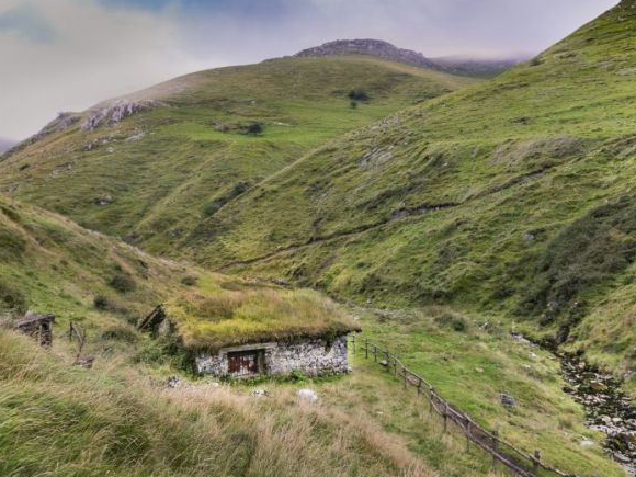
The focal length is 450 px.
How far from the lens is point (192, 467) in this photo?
552cm

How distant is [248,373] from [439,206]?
39866 mm

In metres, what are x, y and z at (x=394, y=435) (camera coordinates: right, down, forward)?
(2.37, 6.16, 14.08)

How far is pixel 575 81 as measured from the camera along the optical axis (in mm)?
71384

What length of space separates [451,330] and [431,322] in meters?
1.86

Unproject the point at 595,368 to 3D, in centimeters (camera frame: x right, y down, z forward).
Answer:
(1476, 694, 2421)

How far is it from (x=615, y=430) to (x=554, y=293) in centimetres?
1484

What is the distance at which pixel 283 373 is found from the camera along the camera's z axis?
1994cm

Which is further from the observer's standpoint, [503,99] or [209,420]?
[503,99]

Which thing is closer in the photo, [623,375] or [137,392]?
[137,392]

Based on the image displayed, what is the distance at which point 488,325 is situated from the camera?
3300 centimetres

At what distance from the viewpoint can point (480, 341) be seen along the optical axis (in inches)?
1150

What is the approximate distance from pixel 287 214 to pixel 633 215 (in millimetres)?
52934

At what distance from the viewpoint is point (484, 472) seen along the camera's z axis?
45.0 ft

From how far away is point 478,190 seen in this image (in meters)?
50.8

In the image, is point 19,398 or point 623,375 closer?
point 19,398

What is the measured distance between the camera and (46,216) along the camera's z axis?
4131 centimetres

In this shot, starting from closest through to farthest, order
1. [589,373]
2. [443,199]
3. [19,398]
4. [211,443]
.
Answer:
1. [19,398]
2. [211,443]
3. [589,373]
4. [443,199]

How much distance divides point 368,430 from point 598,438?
12822mm

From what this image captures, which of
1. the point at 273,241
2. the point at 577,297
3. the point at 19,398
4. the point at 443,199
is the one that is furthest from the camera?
the point at 273,241

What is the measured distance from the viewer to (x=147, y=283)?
39160 mm

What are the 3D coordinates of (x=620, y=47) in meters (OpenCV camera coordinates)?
(52.31, -33.07, 78.97)

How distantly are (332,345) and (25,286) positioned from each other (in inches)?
712
